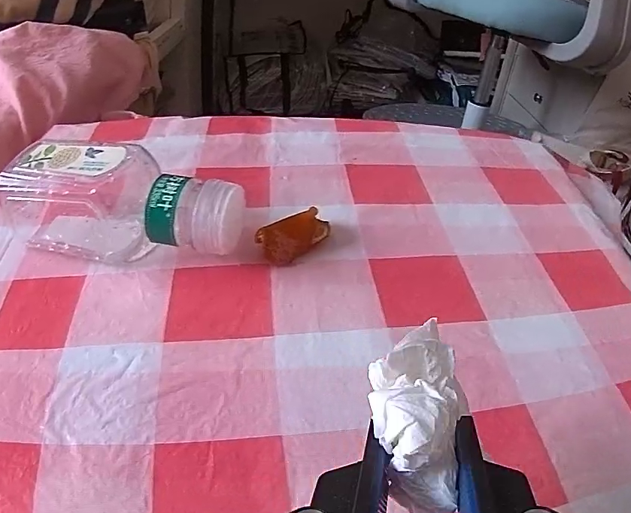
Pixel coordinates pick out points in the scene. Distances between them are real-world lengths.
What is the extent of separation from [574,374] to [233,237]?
192mm

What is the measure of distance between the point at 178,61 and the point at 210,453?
43.20 inches

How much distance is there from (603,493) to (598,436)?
31mm

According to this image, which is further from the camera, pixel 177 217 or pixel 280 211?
pixel 280 211

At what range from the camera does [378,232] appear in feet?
0.946

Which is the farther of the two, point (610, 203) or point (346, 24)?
point (346, 24)

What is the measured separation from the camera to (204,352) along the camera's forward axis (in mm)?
214

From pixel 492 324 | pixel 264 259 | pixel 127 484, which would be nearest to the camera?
pixel 127 484

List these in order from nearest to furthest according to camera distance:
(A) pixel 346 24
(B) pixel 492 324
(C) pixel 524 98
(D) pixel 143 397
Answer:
(D) pixel 143 397 < (B) pixel 492 324 < (C) pixel 524 98 < (A) pixel 346 24

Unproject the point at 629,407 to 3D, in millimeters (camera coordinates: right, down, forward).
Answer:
(155, 74, 184)

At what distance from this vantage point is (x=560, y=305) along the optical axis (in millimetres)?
242

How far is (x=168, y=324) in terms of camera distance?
227 millimetres

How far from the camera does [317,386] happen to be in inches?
7.90

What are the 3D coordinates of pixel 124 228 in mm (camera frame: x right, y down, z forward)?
(-106, -18, 240)

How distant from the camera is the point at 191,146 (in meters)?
0.366

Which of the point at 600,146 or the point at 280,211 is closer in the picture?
the point at 280,211

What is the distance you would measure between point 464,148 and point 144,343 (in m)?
0.302

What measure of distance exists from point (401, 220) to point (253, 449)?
0.587 ft

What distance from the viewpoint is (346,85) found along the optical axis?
1346 mm

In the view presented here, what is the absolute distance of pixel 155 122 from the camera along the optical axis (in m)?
0.399

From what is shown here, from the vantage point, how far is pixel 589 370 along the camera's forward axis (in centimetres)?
20.4

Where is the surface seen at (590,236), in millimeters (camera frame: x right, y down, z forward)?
(196, -19, 294)

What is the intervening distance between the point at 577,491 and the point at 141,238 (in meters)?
0.251
